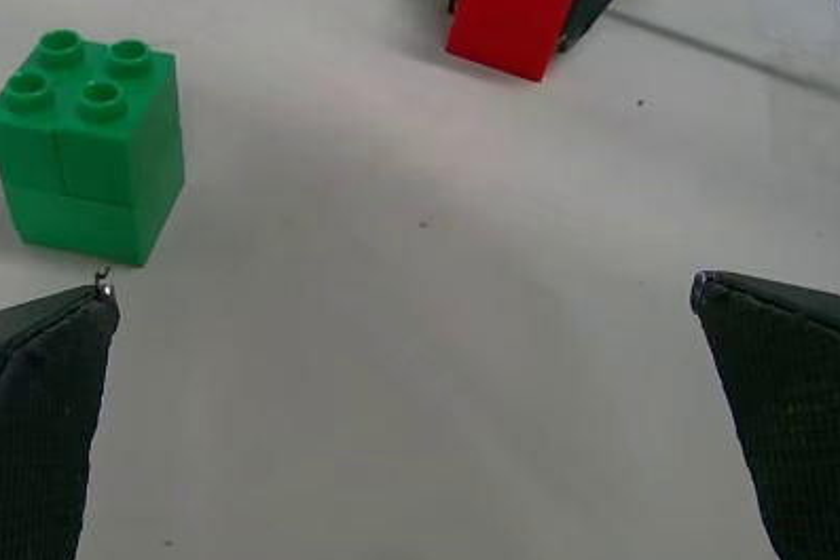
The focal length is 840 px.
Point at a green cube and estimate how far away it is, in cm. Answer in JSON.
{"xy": [87, 146], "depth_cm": 16.2}
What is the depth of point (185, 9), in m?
0.26
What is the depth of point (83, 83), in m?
0.17
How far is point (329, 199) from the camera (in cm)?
21.1
